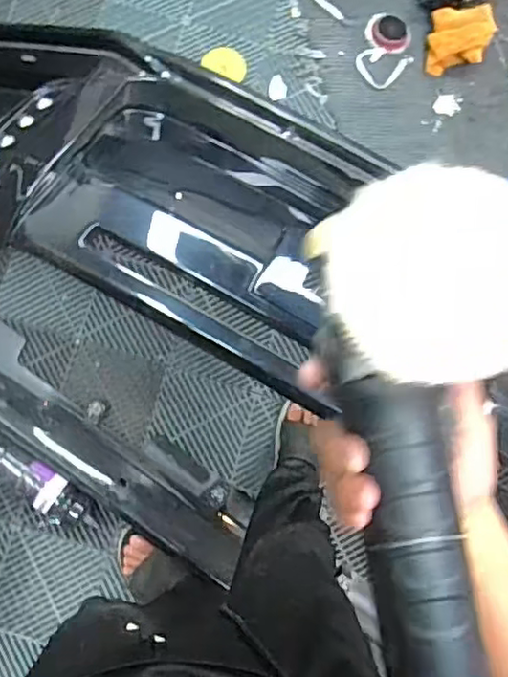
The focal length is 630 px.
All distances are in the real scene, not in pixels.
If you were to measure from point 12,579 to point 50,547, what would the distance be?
9.4 cm

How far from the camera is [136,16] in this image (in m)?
1.38

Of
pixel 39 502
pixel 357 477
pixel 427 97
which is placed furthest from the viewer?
pixel 427 97

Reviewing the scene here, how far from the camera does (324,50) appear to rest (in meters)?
1.43

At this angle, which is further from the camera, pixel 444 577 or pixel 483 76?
pixel 483 76

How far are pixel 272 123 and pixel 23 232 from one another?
0.40m

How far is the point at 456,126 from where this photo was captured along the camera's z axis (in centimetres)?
144.2

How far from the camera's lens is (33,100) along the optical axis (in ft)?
3.09

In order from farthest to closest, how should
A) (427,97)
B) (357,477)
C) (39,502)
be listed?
1. (427,97)
2. (39,502)
3. (357,477)

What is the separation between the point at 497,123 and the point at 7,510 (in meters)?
1.35

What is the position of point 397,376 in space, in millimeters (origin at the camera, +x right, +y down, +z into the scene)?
(67, 18, 307)

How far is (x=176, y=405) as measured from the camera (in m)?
1.31

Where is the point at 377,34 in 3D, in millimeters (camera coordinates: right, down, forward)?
(271, -680, 1421)

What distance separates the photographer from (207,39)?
1411 mm

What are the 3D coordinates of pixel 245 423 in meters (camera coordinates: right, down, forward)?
(-0.022, 0.174, 1.306)

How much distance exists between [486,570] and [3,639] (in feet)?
3.61

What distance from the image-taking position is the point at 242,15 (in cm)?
142.7

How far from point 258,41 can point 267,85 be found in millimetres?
108

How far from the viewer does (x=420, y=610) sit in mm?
370

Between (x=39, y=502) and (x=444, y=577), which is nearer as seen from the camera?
(x=444, y=577)

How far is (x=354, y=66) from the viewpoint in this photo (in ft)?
4.68

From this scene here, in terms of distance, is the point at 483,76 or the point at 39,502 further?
the point at 483,76

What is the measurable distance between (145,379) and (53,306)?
0.25 m
